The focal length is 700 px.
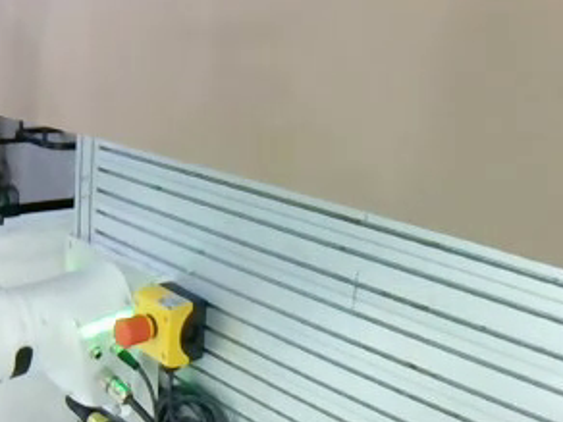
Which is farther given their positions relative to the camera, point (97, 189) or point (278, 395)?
point (97, 189)

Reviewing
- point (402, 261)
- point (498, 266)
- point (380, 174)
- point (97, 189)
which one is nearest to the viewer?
point (380, 174)

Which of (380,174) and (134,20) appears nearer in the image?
(380,174)

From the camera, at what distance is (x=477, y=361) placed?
58.8cm

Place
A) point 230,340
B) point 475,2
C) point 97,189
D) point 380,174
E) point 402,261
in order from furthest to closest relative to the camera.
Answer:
point 97,189
point 230,340
point 402,261
point 380,174
point 475,2

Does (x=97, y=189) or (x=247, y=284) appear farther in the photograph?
(x=97, y=189)

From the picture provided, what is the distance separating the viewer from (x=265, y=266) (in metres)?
0.761

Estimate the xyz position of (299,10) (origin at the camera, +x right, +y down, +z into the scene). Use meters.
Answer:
(0.011, -0.149, 0.508)

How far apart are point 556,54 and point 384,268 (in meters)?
0.315

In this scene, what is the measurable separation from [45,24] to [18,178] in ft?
7.012

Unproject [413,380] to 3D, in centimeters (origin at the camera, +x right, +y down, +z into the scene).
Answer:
(12.3, 16.0, 64.0)

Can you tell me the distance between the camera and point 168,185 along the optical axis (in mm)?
865

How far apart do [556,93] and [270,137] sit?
0.233 m

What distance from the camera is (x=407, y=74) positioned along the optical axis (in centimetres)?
45.1

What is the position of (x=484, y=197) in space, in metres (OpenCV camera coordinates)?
(0.125, -0.009, 0.422)

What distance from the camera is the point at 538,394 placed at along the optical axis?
1.799 feet

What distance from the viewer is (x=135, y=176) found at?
35.92 inches

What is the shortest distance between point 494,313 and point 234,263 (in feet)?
1.068

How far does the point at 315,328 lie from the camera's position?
28.36 inches

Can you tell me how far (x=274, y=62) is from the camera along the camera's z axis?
1.747ft

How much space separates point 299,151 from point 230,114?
8.1cm

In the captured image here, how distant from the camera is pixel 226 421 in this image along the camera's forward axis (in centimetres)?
83.9

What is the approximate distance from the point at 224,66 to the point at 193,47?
1.79 inches
